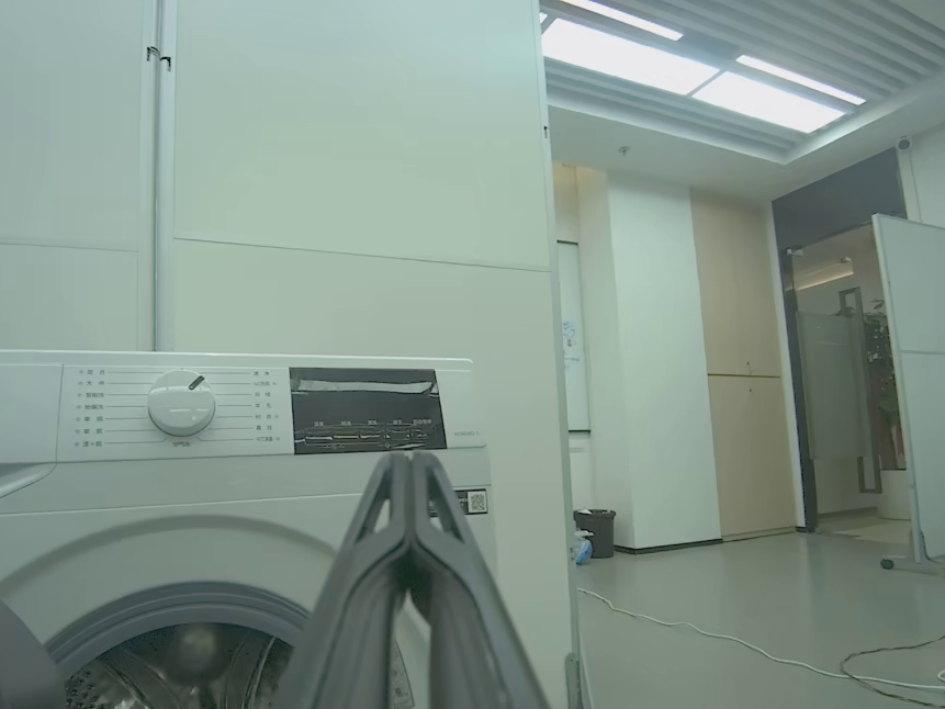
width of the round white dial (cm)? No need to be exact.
~5 cm
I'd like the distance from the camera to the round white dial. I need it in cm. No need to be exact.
~42 cm
